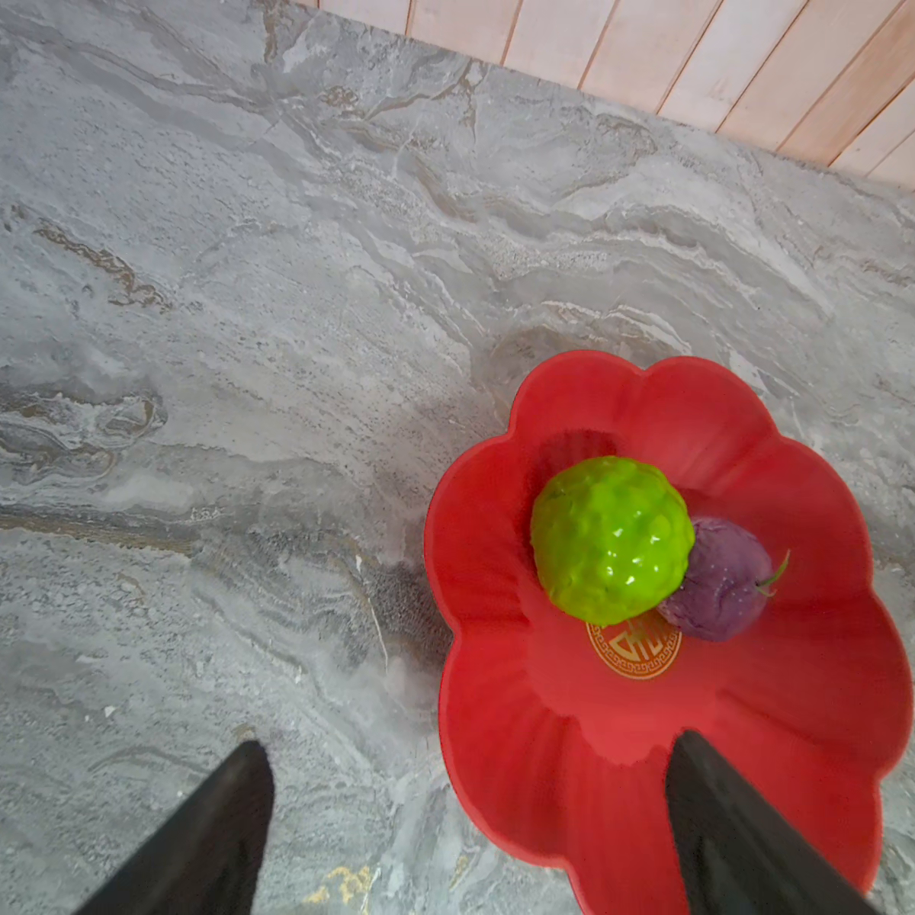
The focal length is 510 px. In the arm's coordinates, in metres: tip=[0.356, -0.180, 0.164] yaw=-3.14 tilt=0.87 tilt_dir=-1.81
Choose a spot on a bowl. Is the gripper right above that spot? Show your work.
Bowl: pixel (567, 703)
Where the gripper would land: (370, 719)
Gap right in the image ≈ 0.096 m
Gap up in the image ≈ 0.005 m
Image right, in the arm's axes = (cos(yaw), sin(yaw)) = (cos(-3.14), sin(-3.14)) = (-1.000, -0.002)
Image up, in the arm's axes = (-sin(yaw), cos(yaw)) = (0.002, -1.000)
Move = gap right * image right + gap up * image up = 0.096 * (-1.000, -0.002) + 0.005 * (0.002, -1.000) = (-0.096, -0.005) m
New position = tip + move = (0.356, -0.180) + (-0.096, -0.005) = (0.260, -0.185) m
Distance to move = sqrt((-0.096)^2 + (-0.005)^2) = 0.096 m
Lined up (within 0.02 m)? 0.096 >= 0.02, so no
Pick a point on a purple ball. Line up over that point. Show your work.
Purple ball: pixel (720, 598)
Where the gripper would land: (370, 719)
Gap right in the image ≈ 0.154 m
Gap up in the image ≈ 0.048 m
Image right, in the arm's axes = (cos(yaw), sin(yaw)) = (cos(-3.14), sin(-3.14)) = (-1.000, -0.002)
Image up, in the arm's axes = (-sin(yaw), cos(yaw)) = (0.002, -1.000)
Move = gap right * image right + gap up * image up = 0.154 * (-1.000, -0.002) + 0.048 * (0.002, -1.000) = (-0.154, -0.048) m
New position = tip + move = (0.356, -0.180) + (-0.154, -0.048) = (0.202, -0.228) m
Distance to move = sqrt((-0.154)^2 + (-0.048)^2) = 0.161 m
Lined up to begin with (within 0.02 m)? 0.161 >= 0.02, so no
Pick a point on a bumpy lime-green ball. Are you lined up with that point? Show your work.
Bumpy lime-green ball: pixel (613, 538)
Where the gripper would land: (370, 719)
Gap right in the image ≈ 0.088 m
Gap up in the image ≈ 0.066 m
Image right, in the arm's axes = (cos(yaw), sin(yaw)) = (cos(-3.14), sin(-3.14)) = (-1.000, -0.002)
Image up, in the arm's axes = (-sin(yaw), cos(yaw)) = (0.002, -1.000)
Move = gap right * image right + gap up * image up = 0.088 * (-1.000, -0.002) + 0.066 * (0.002, -1.000) = (-0.088, -0.066) m
New position = tip + move = (0.356, -0.180) + (-0.088, -0.066) = (0.268, -0.246) m
Distance to move = sqrt((-0.088)^2 + (-0.066)^2) = 0.110 m
Lined up (within 0.02 m)? 0.110 >= 0.02, so no
